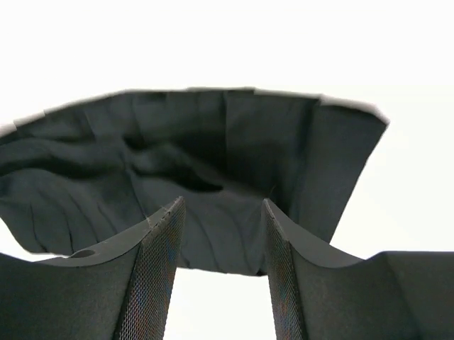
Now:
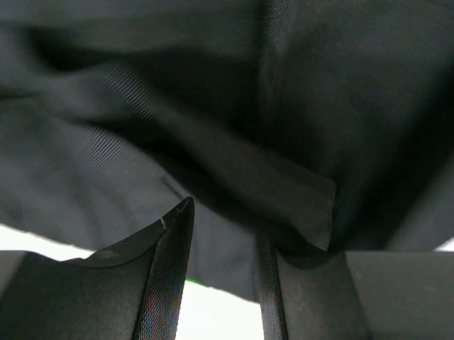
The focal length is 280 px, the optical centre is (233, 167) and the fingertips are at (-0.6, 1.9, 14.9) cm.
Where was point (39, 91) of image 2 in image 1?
[129, 163]
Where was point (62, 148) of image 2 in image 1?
[140, 191]
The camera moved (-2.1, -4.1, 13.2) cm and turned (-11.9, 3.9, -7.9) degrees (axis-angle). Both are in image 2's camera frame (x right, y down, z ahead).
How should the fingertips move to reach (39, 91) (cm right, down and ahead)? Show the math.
Same point in image 1: (129, 163)
Lens distortion: small
With the camera's turn undone = (129, 163) rotated by (11.9, -3.9, 7.9) degrees = (109, 86)
Disparity in x = 109 - 39 = 70 px
Pixels from centre = 109 - 233 = -124 px
Depth = (focal length · move right - pixels from centre · move ahead) / disparity = (280 · (-2.1) - (-124) · 13.2) / 70 = (-588 - (-1636.8)) / 70 = 1048.8 / 70 = 15.0 cm
Right of the camera ≈ -10.6 cm
Down from the camera ≈ -4.2 cm
Offset = (right, down, depth) - fingertips = (-10.6, -4.2, 15.0) - (-0.6, 1.9, 14.9) = (-10.0, -6.1, 0.1) cm
Between the fingers? no
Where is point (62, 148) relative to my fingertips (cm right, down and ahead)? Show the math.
Same point in image 1: (140, 191)
Lens distortion: small
With the camera's turn undone = (140, 191) rotated by (11.9, -3.9, 7.9) degrees = (119, 118)
Disparity in x = 119 - 62 = 57 px
Pixels from centre = 119 - 233 = -114 px
Depth = (focal length · move right - pixels from centre · move ahead) / disparity = (280 · (-2.1) - (-114) · 13.2) / 57 = (-588 - (-1504.8)) / 57 = 916.8 / 57 = 16.1 cm
Right of the camera = (x - centre x) · depth / focal length = (62 - 233) · 16.1 / 280 = -9.8 cm
Down from the camera = (y - centre y) · depth / focal length = (148 - 167) · 16.1 / 280 = -1.1 cm
Offset = (right, down, depth) - fingertips = (-9.8, -1.1, 16.1) - (-0.6, 1.9, 14.9) = (-9.2, -3.0, 1.2) cm
Between the fingers? no
